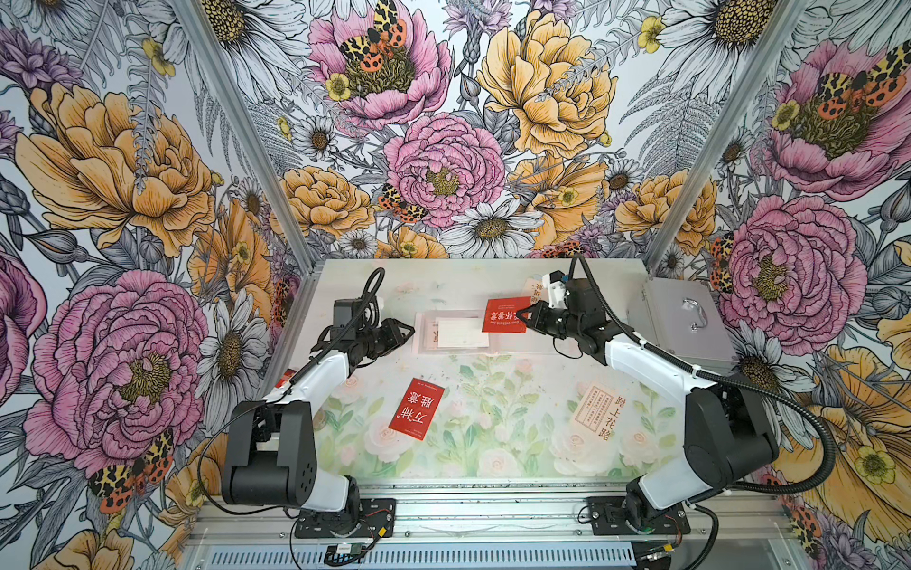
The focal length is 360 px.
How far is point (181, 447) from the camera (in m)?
0.719
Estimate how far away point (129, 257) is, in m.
0.606
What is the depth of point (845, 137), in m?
0.638
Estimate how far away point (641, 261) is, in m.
1.270
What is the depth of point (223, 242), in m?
0.842
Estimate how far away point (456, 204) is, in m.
1.100
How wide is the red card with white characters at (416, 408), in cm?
9.4
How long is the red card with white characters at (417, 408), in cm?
13.6
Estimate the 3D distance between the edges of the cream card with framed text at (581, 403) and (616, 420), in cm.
9.0
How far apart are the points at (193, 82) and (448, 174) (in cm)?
59.5
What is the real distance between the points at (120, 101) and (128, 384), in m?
0.468
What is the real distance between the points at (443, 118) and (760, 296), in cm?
86.0
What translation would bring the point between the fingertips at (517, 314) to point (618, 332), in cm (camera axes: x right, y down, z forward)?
14.6, 2.1, -24.3
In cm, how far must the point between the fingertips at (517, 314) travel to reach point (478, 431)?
30.0
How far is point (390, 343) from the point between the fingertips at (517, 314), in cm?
31.4
